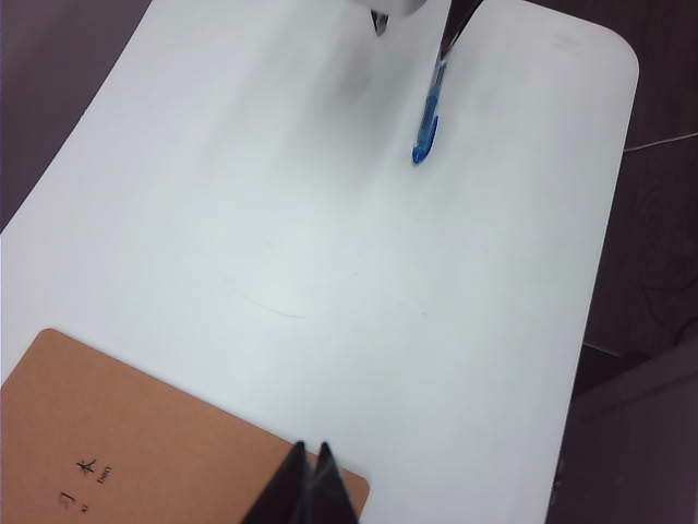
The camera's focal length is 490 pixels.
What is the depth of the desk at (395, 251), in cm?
38.7
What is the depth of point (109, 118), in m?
0.421
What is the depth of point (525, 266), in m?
0.389
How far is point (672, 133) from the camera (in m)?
1.357
